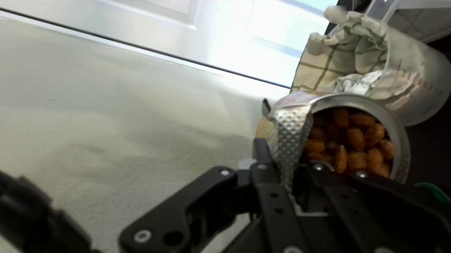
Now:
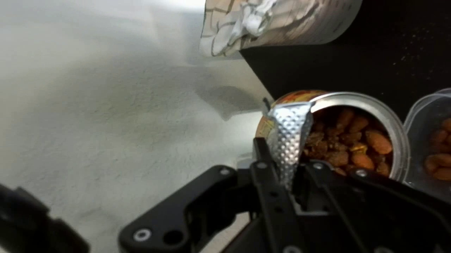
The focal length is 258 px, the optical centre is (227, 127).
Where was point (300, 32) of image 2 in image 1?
[394, 108]
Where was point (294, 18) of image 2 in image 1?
[392, 94]
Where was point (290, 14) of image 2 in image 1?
[389, 90]
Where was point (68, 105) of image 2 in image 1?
[153, 151]
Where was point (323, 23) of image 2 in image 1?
[416, 104]
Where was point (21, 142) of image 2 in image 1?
[112, 174]
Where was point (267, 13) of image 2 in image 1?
[371, 84]
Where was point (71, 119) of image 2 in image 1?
[155, 163]
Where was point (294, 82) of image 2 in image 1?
hidden
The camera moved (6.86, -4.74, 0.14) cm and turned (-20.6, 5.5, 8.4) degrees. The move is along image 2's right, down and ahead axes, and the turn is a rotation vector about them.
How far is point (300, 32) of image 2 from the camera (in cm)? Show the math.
Match in image 1: (394, 108)
Lens distortion: small
Corrected for the turn = (394, 108) rotated by (20.6, -5.5, -8.4) degrees = (365, -13)
Parallax in x = 365 - 300 = 65 px
Pixels from centre = 365 - 227 = 138 px
Depth = (focal length * move right - pixels from centre * move ahead) / parallax = (258 * 6.86 - 138 * 0.14) / 65 = (1769.88 - 19.32) / 65 = 1750.56 / 65 = 26.9 cm
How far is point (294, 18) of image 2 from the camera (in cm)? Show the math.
Match in image 1: (392, 94)
Lens distortion: small
Corrected for the turn = (392, 94) rotated by (20.6, -5.5, -8.4) degrees = (364, -30)
Parallax in x = 364 - 294 = 70 px
Pixels from centre = 364 - 227 = 137 px
Depth = (focal length * move right - pixels from centre * move ahead) / parallax = (258 * 6.86 - 137 * 0.14) / 70 = (1769.88 - 19.18) / 70 = 1750.7 / 70 = 25.0 cm
